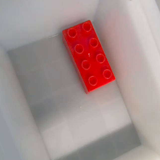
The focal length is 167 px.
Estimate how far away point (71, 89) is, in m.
0.182
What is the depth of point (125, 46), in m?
0.139
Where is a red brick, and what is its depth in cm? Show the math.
Pixel: (88, 56)
Edge pixels: (73, 62), (103, 49)
Size in the image = √((103 - 73)² + (62 - 49)²) = 33 px
True size ≈ 3.2 cm
Depth = focal length · true size / size in the image = 167 · 3.2 / 33 = 16.2 cm
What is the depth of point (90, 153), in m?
0.182
